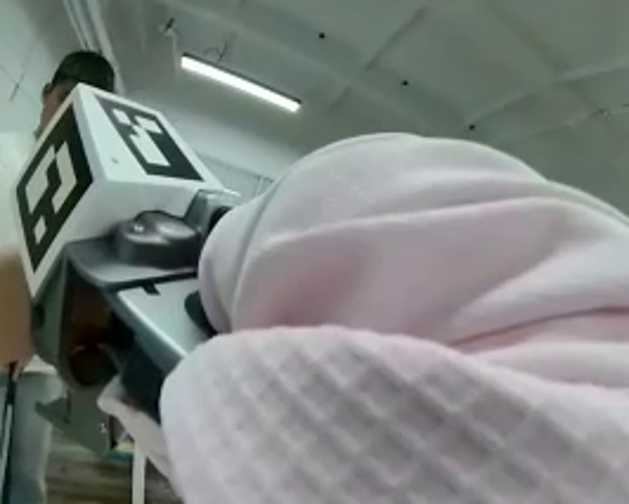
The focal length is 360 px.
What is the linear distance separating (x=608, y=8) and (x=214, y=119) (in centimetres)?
447.1

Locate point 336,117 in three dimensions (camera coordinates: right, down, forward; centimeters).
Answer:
(25.1, -192.8, 518.4)

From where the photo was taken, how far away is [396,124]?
481.4cm

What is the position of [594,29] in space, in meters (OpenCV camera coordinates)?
(2.033, -1.953, 2.111)

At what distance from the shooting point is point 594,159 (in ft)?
11.265

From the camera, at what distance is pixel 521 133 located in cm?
391.1

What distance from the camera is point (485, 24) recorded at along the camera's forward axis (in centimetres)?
275.3

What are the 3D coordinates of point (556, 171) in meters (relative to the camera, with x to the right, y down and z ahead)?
(3.069, -1.201, 3.963)

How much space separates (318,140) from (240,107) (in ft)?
3.672

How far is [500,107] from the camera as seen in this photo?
367.1cm

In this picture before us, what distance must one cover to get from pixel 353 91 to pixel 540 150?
2514 millimetres

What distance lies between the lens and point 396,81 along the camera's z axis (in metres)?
4.180

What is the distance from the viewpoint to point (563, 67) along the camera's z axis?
2.670m

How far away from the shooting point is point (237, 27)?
3.889 m

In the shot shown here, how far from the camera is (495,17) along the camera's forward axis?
2618mm
